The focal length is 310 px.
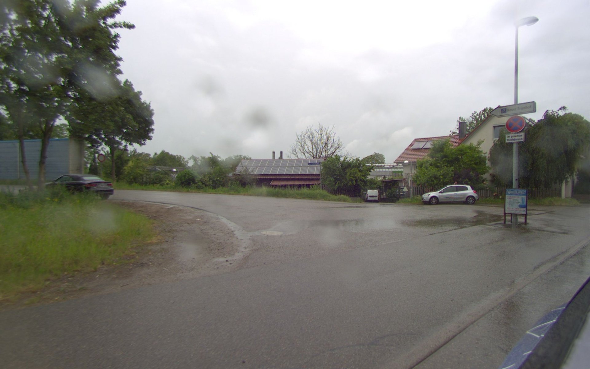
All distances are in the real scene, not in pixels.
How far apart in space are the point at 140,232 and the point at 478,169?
27.7m

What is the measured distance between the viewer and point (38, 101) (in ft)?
32.8

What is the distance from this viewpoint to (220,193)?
2237 centimetres

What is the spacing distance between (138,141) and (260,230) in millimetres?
27657

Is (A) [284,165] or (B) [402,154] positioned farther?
(B) [402,154]

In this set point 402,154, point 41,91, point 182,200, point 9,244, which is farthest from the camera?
point 402,154

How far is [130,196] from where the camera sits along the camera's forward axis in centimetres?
1926

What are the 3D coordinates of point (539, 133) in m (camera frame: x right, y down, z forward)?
(19.30, -3.55, 23.67)

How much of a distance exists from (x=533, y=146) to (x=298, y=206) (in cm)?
2069

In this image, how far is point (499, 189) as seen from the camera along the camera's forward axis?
25.0m

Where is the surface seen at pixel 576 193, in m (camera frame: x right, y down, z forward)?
(26.42, 1.10, 28.25)

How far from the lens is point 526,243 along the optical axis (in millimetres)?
7294

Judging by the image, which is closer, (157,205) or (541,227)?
(541,227)

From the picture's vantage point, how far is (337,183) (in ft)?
90.9

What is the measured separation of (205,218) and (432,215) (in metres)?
9.24

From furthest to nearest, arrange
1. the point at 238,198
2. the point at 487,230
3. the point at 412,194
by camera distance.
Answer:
the point at 412,194, the point at 238,198, the point at 487,230

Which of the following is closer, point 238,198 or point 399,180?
point 238,198

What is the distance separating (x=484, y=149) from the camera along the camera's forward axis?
1173 inches

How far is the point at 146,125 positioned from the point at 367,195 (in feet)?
94.9

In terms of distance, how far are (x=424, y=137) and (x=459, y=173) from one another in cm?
1362

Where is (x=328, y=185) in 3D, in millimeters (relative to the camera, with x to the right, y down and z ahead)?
(3554, 385, 29326)

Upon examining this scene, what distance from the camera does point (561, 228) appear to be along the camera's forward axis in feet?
31.3

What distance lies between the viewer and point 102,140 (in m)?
27.5
